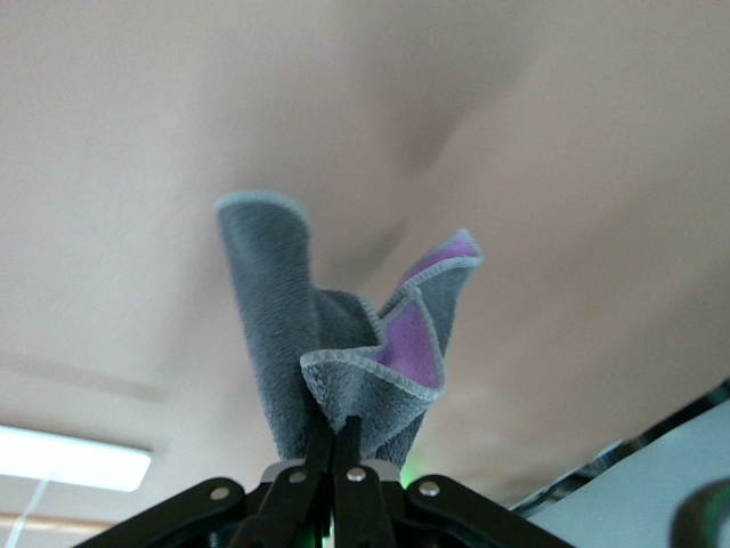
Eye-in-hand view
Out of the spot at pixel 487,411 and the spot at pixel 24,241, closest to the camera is the spot at pixel 24,241.
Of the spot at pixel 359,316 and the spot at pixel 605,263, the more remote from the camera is the spot at pixel 605,263.
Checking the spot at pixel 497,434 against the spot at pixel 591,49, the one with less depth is the spot at pixel 591,49.
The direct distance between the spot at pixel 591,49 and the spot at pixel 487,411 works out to 19.5 inches.
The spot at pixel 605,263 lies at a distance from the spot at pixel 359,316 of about 16.1 inches.
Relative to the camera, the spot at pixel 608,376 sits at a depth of 24.8 inches.
